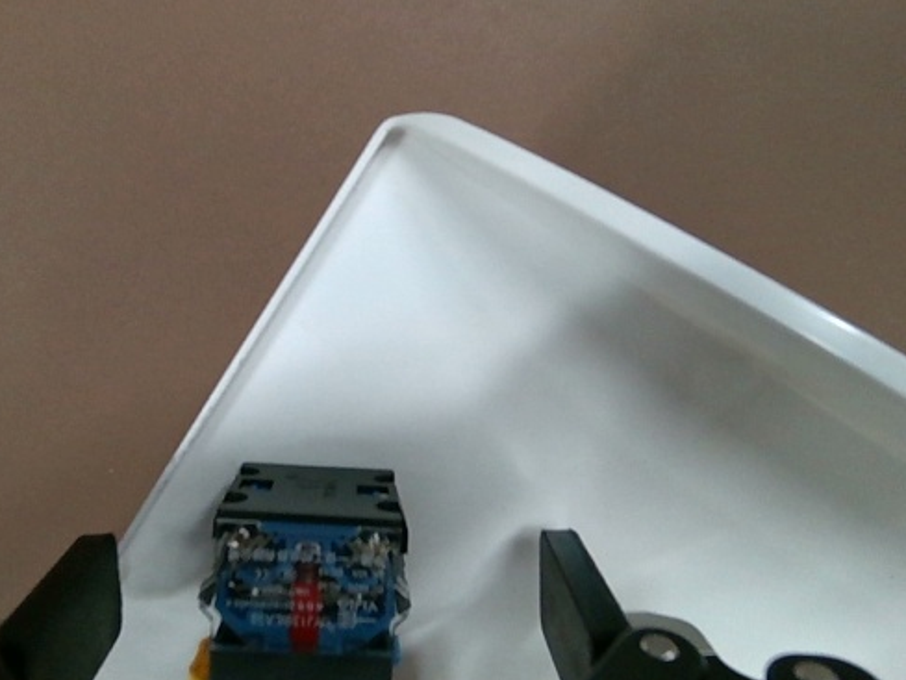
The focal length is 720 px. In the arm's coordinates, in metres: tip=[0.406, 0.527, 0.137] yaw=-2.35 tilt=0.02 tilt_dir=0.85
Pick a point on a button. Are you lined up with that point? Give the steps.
Button: pixel (310, 608)
Spot straight below the gripper: (329, 545)
Offset right in the picture ≈ 0.000 m
Offset up in the picture ≈ 0.007 m (measured parallel to the ground, though from here the point appears below the landing spot)
Picture right, in the arm's axes = (cos(yaw), sin(yaw)) = (cos(-2.35), sin(-2.35)) = (-0.703, -0.711)
Picture up, in the arm's axes = (-sin(yaw), cos(yaw)) = (0.711, -0.703)
Move = offset right × picture right + offset up × picture up = 0.000 × (-0.703, -0.711) + 0.007 × (0.711, -0.703) = (0.005, -0.005) m
Target = tip + move = (0.406, 0.527) + (0.005, -0.005) = (0.411, 0.522) m
Length of the move = √(0.005² + (-0.005)²) = 0.007 m
Lined up (within 0.02 m)? 0.007 < 0.02, so yes
